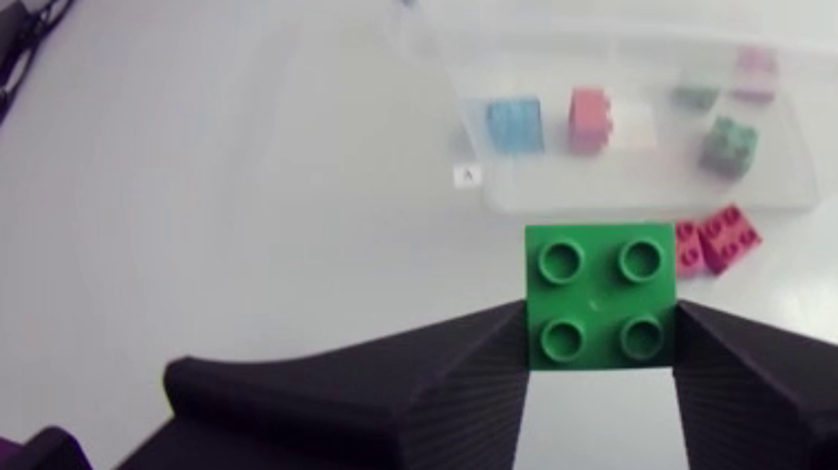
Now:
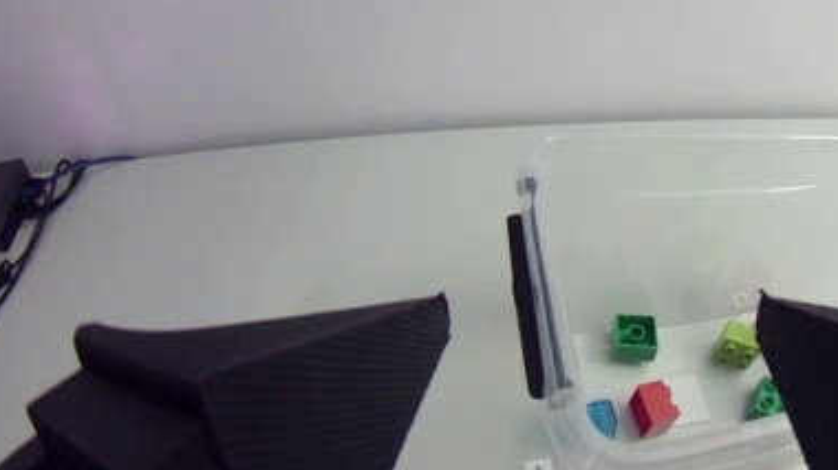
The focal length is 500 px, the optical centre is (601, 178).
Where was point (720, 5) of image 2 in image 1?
out of view
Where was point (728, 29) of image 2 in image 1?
out of view
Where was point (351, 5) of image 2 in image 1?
out of view
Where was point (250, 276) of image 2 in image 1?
[220, 27]
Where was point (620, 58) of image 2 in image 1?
out of view
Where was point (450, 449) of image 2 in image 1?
[382, 155]
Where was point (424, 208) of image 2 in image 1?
out of view
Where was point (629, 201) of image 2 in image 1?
out of view
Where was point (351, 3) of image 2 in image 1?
out of view
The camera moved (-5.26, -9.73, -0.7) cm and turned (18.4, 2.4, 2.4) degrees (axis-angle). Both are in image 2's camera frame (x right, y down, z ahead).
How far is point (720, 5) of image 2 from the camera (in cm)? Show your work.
Match in image 1: out of view, so can't triangulate
Depth by eye ≈ 54.6 cm
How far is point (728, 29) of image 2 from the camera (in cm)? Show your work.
Match in image 1: out of view, so can't triangulate
Depth by eye ≈ 57.3 cm
